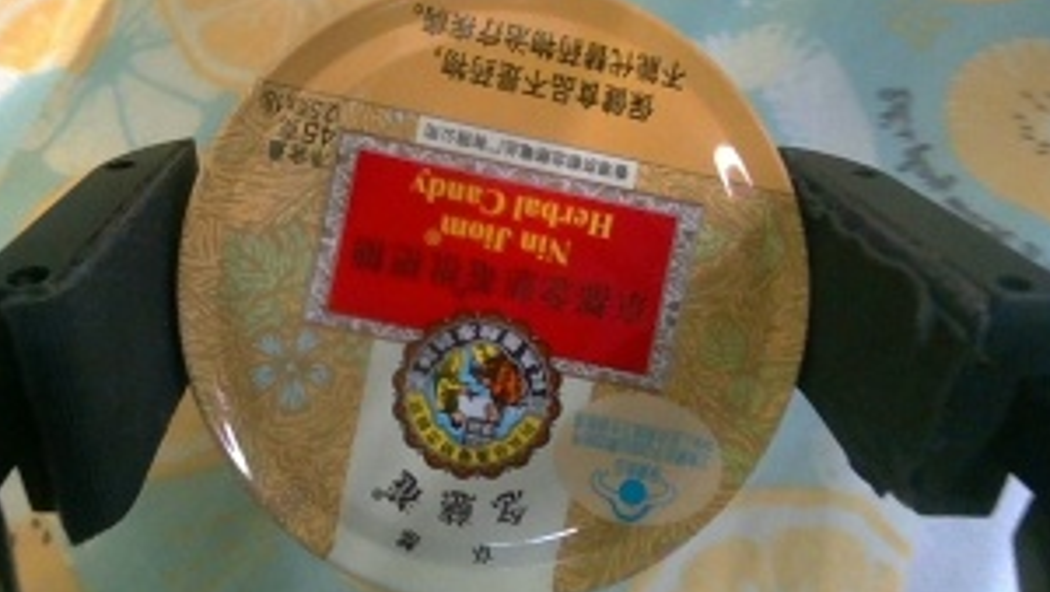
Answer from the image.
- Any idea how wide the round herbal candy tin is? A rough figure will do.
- roughly 63 mm
